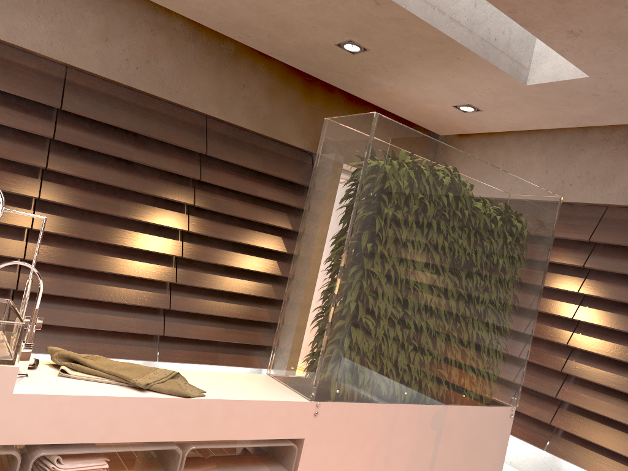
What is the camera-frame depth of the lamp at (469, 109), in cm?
407.1
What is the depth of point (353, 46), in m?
3.38
